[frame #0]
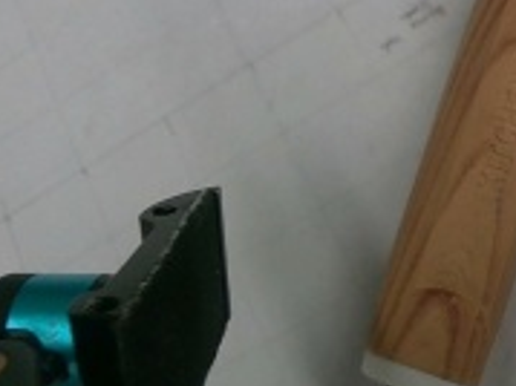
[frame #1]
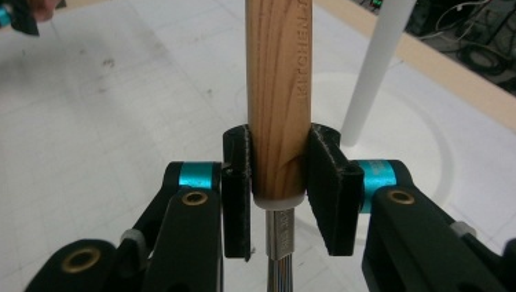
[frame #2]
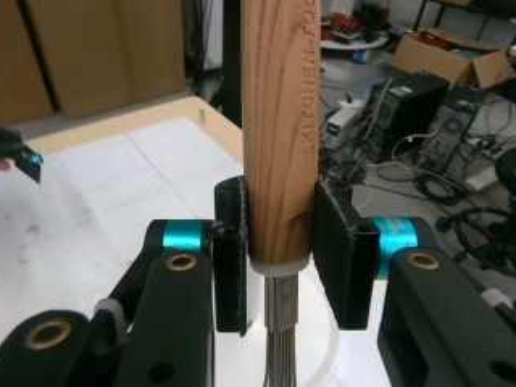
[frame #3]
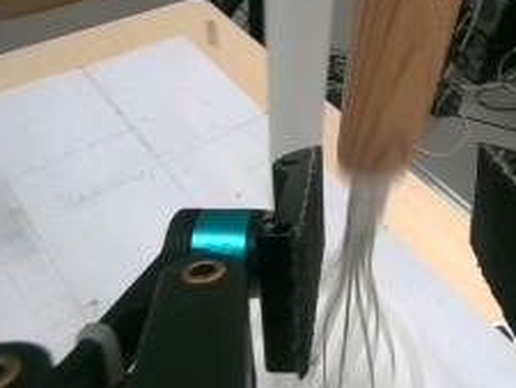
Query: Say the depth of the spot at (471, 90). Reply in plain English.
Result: From where the picture was taken, the spot at (471, 90) is about 160.2 centimetres away.
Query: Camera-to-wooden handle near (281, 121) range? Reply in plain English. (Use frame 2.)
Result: The photo places the wooden handle near (281, 121) at a depth of 8.9 centimetres.
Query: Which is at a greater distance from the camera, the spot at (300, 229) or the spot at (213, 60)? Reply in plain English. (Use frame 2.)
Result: Comparing how far the spot at (300, 229) and the spot at (213, 60) are from the camera, the farther is the spot at (213, 60).
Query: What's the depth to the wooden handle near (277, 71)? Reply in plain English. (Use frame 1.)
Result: The estimated depth of the wooden handle near (277, 71) from the camera is 8.8 centimetres.
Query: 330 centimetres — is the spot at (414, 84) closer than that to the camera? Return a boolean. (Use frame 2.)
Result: True
